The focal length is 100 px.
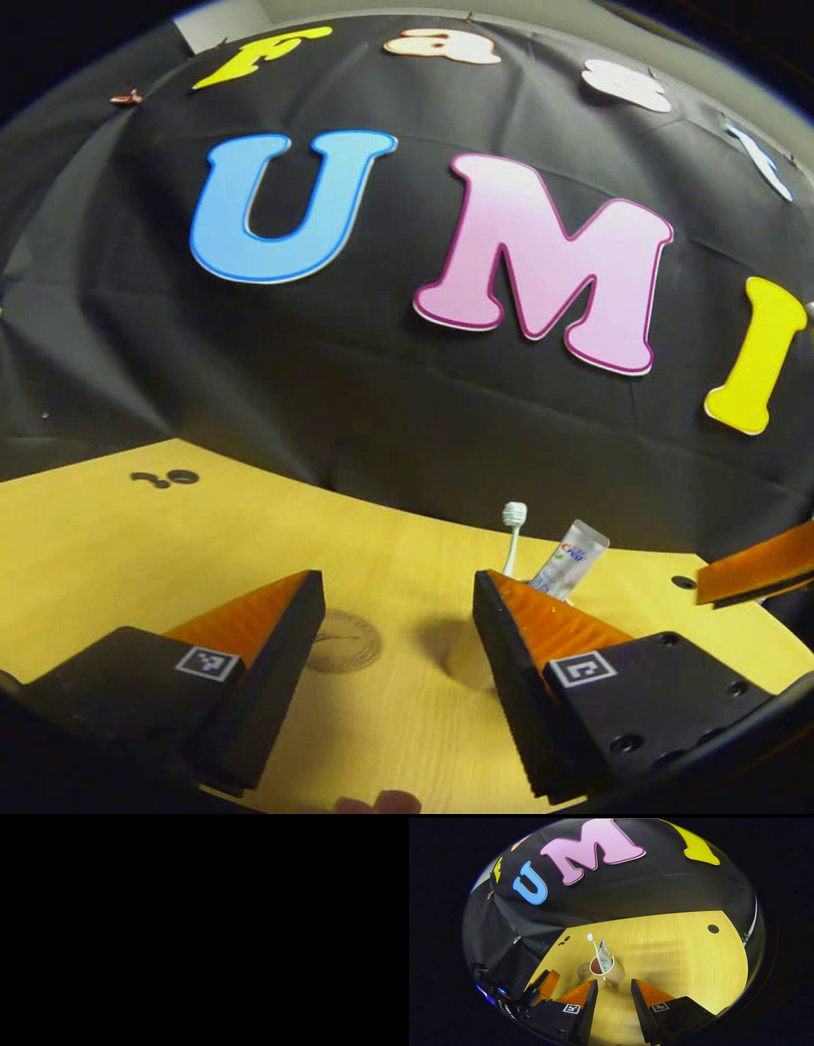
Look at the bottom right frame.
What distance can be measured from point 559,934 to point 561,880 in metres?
0.612

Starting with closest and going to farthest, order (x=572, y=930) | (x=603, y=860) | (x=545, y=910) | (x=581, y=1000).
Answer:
(x=581, y=1000), (x=603, y=860), (x=545, y=910), (x=572, y=930)

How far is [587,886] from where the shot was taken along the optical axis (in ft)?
1.232

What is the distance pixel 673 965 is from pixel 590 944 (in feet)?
1.350

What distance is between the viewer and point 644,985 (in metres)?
0.115

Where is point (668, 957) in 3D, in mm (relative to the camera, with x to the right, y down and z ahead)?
(183, 85, 284)

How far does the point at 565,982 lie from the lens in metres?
0.371

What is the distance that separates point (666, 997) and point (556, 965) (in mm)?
579

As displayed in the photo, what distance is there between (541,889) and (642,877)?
0.497 m

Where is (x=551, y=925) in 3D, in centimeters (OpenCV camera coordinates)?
(-52.1, -8.9, 76.6)

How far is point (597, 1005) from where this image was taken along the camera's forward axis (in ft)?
0.797

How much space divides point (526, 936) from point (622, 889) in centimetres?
103.4

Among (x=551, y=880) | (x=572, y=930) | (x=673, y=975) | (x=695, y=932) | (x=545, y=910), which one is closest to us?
(x=673, y=975)

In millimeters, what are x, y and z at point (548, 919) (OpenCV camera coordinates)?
(-495, -135, 683)

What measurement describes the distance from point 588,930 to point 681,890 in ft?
1.907

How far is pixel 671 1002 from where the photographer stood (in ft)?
0.202

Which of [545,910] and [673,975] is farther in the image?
[545,910]

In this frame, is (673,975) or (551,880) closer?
(673,975)

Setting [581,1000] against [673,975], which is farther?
[673,975]

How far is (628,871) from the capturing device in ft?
0.962

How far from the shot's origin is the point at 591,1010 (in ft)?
0.254

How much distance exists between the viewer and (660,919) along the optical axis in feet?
1.436

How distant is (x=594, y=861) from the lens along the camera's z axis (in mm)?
272
